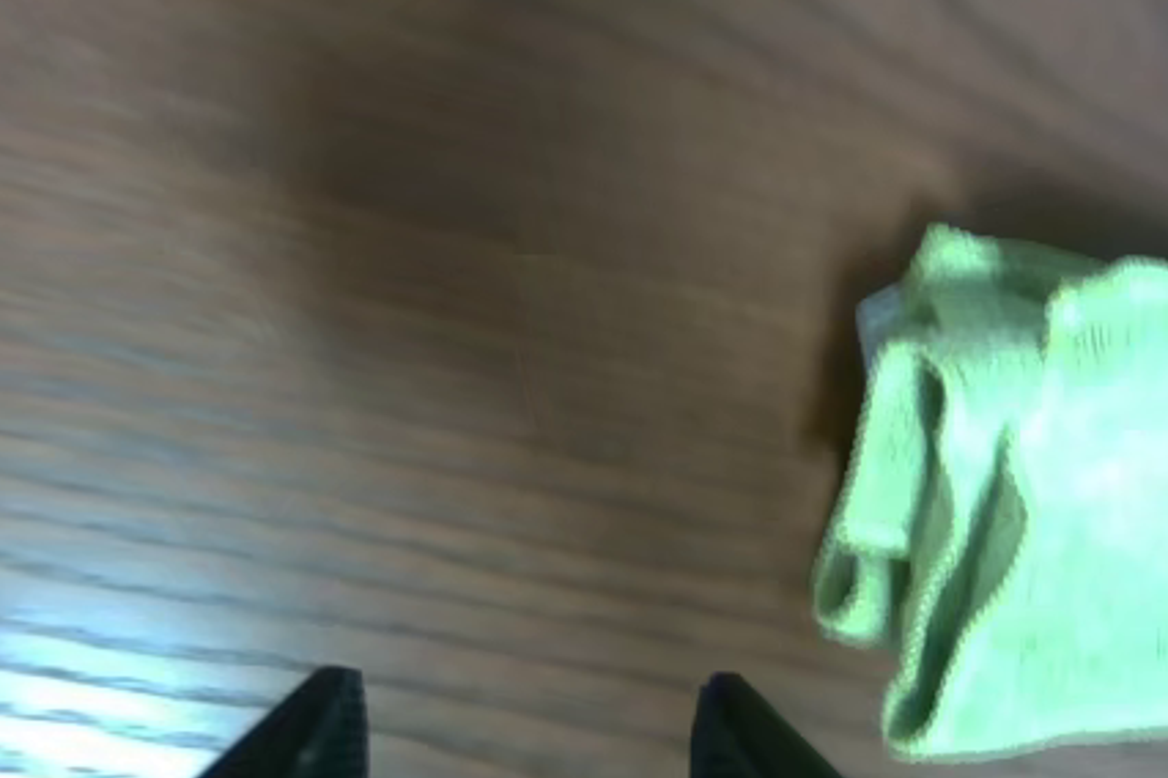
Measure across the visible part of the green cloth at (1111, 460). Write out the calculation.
Actual size ≈ 12.1 cm
Opposite edges: (1032, 747), (1166, 264)
Size in the image = √((1166 − 1032)² + (747 − 264)²) = 501 px
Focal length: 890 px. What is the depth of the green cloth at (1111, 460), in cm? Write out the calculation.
Distance = focal length × actual size ÷ size in the image = 890 × 12.1 ÷ 501 = 21.5 cm
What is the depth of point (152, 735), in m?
0.19
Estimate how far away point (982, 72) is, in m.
0.24
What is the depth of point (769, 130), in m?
0.23
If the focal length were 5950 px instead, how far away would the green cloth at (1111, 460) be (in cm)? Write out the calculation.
Distance = focal length × actual size ÷ size in the image = 5950 × 12.1 ÷ 501 = 143.7 cm
